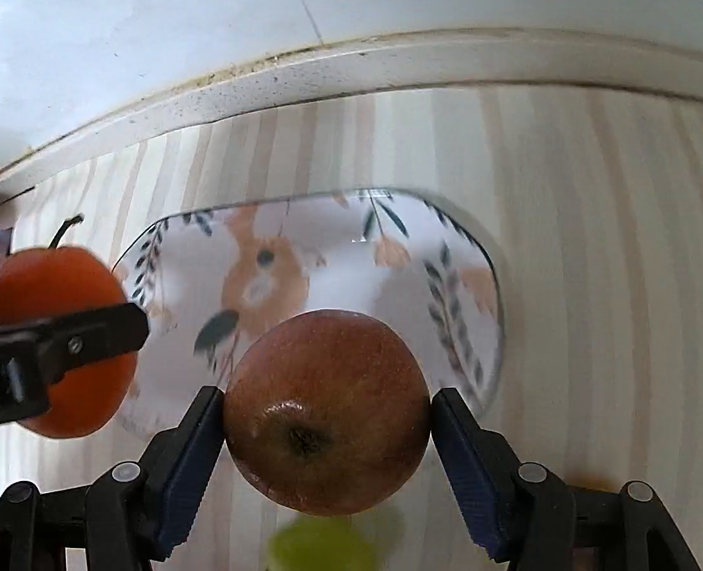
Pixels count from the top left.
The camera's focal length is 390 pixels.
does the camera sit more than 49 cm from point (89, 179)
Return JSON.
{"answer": false}

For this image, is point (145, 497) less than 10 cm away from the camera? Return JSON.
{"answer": true}

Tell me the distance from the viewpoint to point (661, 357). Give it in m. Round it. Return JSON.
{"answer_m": 0.18}

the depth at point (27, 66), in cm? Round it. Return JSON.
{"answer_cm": 22}

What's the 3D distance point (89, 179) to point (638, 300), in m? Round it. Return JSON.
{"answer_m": 0.50}

